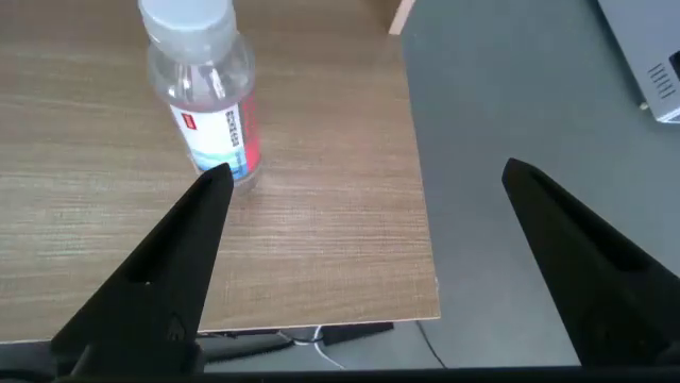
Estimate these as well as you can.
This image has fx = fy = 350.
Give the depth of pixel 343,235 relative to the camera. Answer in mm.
Around 338 mm
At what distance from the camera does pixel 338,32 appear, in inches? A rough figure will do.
Around 16 in
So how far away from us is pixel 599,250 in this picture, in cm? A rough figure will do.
Around 8 cm
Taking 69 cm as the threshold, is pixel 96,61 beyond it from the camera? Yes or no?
No
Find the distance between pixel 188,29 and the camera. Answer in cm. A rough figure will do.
Around 15 cm
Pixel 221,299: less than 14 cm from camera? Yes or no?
No
